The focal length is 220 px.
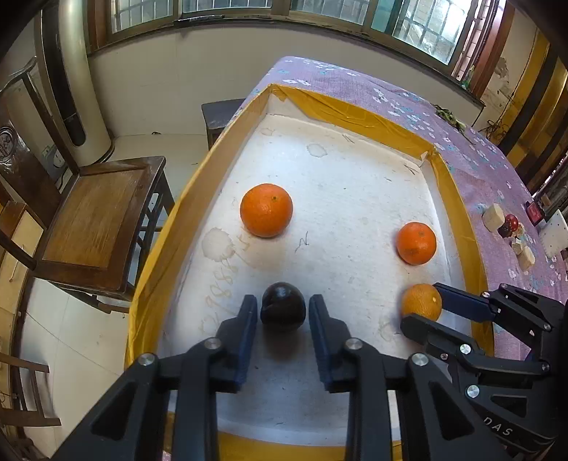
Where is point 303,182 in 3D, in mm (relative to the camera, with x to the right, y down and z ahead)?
(17, -42, 191)

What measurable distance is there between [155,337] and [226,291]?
0.171 ft

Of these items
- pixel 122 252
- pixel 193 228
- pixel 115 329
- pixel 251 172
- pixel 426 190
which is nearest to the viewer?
pixel 193 228

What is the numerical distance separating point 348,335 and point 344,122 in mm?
246

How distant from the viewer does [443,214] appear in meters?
0.202

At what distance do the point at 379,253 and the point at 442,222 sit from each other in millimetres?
108

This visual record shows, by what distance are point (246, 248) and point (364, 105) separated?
37.0cm

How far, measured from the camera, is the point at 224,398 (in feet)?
0.305

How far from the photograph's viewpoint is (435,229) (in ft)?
0.650

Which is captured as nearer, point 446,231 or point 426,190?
point 446,231

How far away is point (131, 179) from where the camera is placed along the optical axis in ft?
1.740

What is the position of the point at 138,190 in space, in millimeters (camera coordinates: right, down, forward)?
(-396, -116, 512)

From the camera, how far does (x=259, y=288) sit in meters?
0.133

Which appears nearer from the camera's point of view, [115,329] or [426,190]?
[426,190]

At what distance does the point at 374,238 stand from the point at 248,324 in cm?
12.7

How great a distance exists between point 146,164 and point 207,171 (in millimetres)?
594

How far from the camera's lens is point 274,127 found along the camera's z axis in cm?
23.4

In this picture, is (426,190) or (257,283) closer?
(257,283)

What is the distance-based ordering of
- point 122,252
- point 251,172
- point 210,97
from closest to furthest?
point 251,172
point 122,252
point 210,97

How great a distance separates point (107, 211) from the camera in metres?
0.461

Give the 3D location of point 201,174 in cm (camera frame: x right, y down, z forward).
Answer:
(-4.9, -3.4, 12.6)

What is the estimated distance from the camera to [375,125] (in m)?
0.240

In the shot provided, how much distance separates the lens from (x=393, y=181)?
0.738 feet
